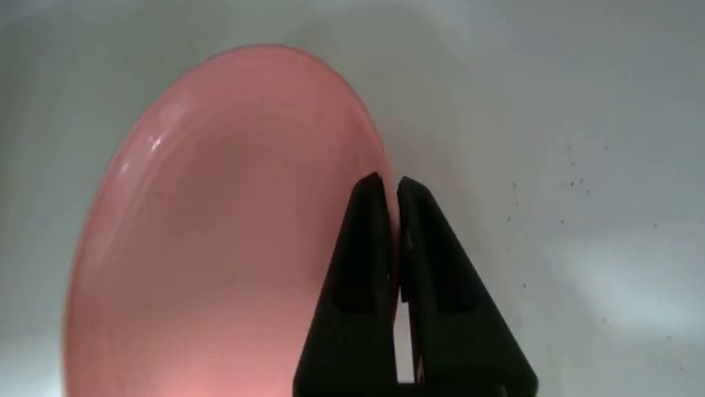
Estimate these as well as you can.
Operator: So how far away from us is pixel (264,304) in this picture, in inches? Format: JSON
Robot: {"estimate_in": 6.1}
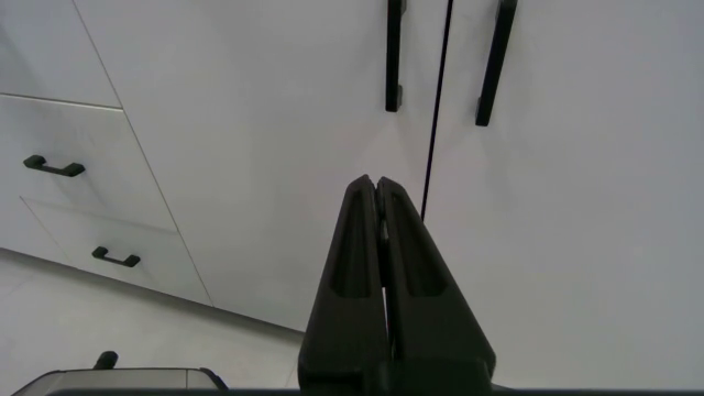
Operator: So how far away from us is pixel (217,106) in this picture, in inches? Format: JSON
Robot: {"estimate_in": 15.9}
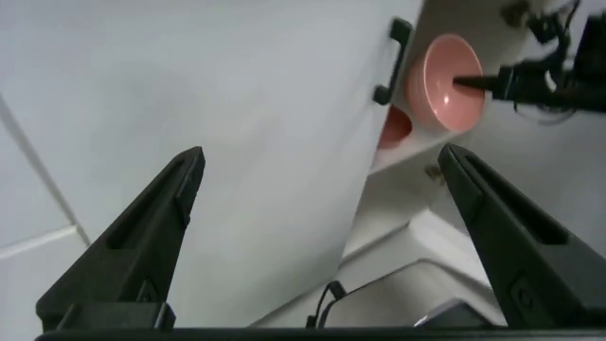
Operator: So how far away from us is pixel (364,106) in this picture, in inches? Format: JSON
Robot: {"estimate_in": 14.5}
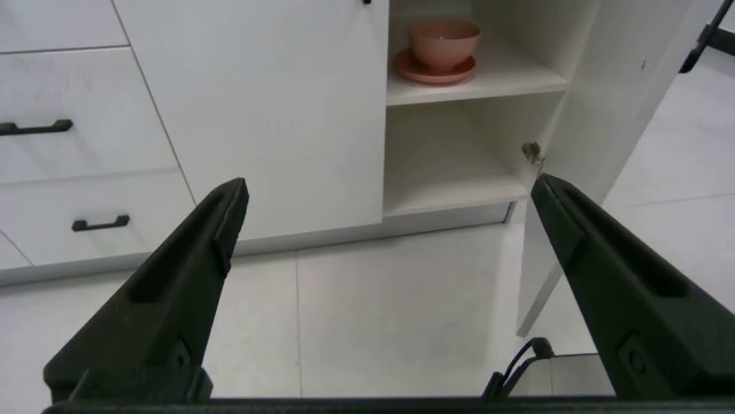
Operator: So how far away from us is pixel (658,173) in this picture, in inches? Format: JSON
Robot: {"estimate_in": 46.8}
